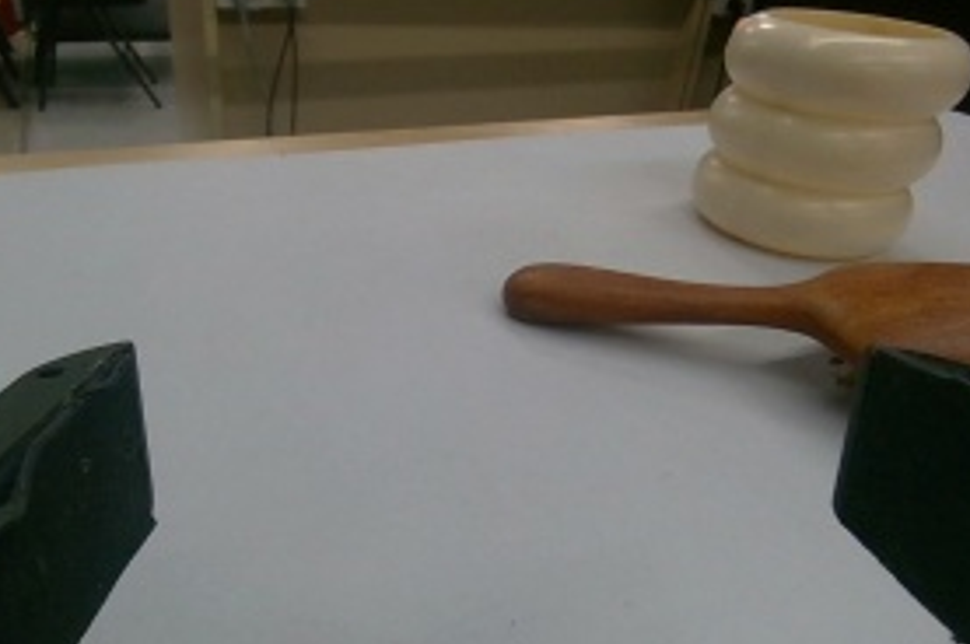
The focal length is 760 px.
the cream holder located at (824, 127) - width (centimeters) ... 9.9
